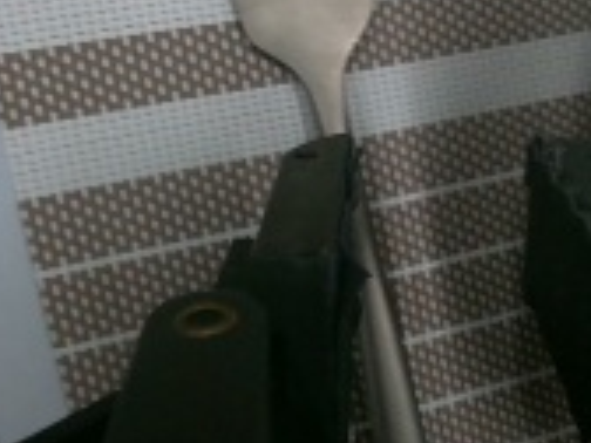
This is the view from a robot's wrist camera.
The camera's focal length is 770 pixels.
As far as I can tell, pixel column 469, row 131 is 0.13 meters from the camera.
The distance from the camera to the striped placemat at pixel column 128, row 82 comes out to 0.12 meters.
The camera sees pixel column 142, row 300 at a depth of 0.13 meters.
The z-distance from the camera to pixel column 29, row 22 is 0.12 meters.
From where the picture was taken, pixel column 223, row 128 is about 0.13 meters away.
